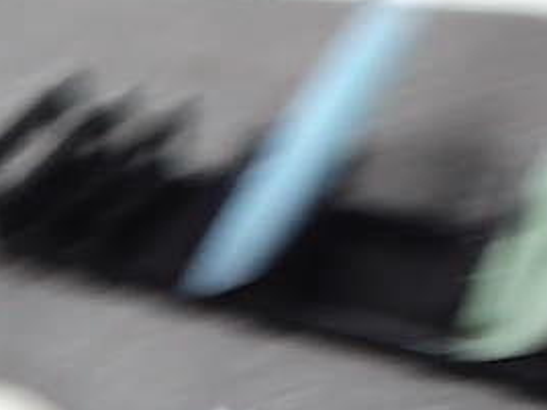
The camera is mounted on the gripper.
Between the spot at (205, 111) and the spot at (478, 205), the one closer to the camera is the spot at (478, 205).
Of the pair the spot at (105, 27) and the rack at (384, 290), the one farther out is the spot at (105, 27).
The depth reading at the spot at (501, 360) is 50.0 centimetres.
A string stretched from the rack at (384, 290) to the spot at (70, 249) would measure 20.1 centimetres.
